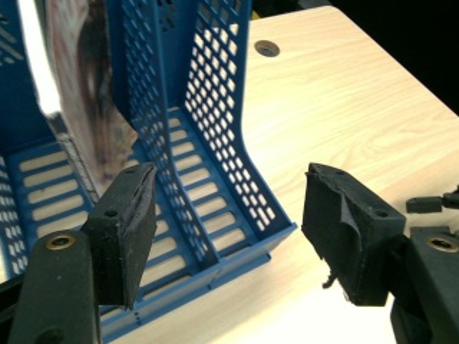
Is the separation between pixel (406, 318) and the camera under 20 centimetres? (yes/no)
Yes
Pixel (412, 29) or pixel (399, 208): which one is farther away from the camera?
Pixel (412, 29)
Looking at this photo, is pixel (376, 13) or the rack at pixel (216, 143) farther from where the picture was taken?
Pixel (376, 13)
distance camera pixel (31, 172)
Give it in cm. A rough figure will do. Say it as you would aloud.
Thirty-eight centimetres
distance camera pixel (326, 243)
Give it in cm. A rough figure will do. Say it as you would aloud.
Ten centimetres
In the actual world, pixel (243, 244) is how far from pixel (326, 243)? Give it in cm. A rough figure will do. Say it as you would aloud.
Thirty centimetres
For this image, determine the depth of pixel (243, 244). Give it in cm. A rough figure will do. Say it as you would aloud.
Thirty-nine centimetres
